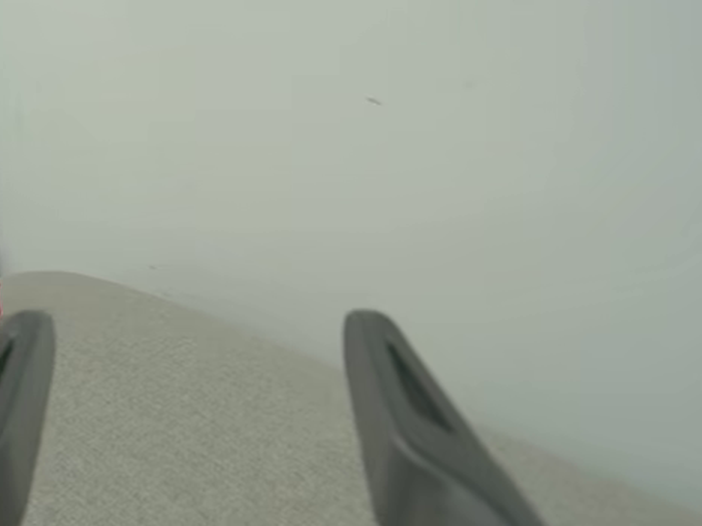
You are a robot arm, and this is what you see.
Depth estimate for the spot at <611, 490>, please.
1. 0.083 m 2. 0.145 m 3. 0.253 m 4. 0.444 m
4.
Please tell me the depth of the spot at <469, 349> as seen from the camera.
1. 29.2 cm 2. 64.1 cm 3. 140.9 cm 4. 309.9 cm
2.
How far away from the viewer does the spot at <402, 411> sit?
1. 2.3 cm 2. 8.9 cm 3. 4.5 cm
2.
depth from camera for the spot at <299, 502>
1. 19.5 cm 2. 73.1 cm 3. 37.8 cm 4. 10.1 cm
3.
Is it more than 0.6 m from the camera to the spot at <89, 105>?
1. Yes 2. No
1.
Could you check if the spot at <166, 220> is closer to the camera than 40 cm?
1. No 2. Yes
1.
